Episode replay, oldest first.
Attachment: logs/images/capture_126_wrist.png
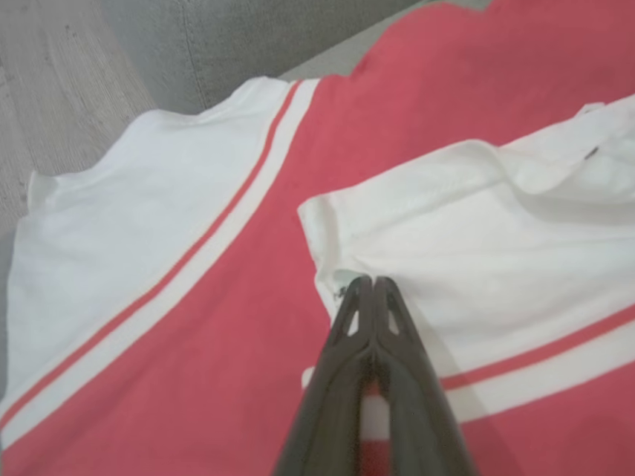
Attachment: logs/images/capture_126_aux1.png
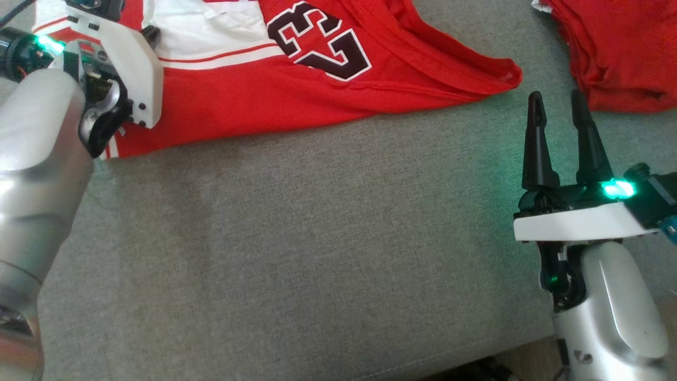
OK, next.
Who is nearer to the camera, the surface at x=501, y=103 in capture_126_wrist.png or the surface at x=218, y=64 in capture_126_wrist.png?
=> The surface at x=501, y=103 in capture_126_wrist.png
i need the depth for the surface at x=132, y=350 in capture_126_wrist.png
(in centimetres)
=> About 12.5 cm
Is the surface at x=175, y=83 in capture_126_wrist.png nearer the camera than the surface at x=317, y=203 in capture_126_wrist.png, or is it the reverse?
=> The surface at x=317, y=203 in capture_126_wrist.png
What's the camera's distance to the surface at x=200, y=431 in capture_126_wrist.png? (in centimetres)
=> About 10.6 cm
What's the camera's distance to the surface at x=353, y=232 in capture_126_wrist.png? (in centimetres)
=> About 12.1 cm
